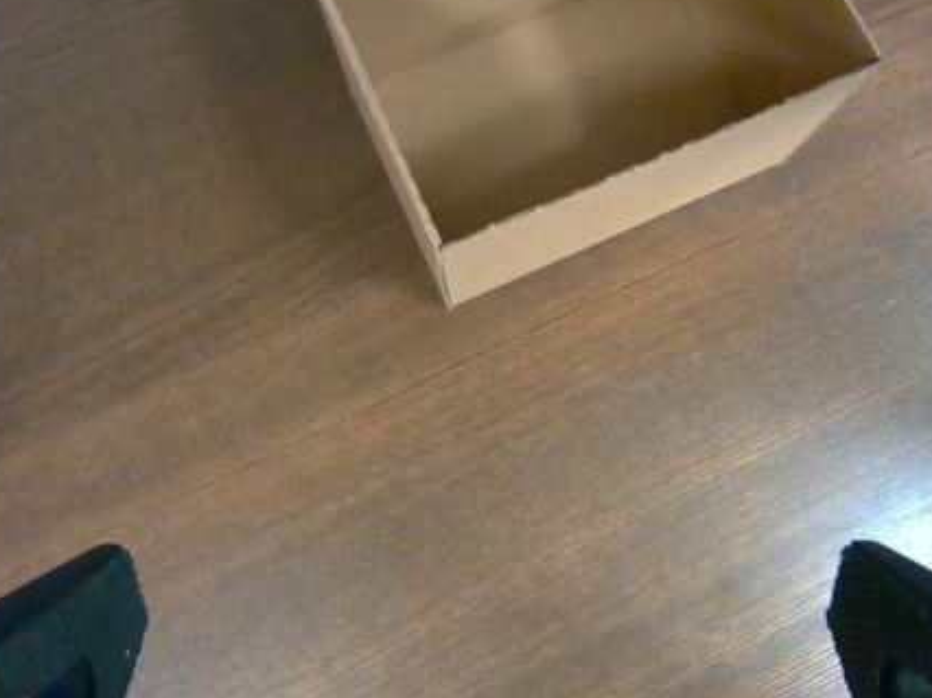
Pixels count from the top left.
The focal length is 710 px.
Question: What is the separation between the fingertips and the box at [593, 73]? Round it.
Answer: Approximately 0.34m.

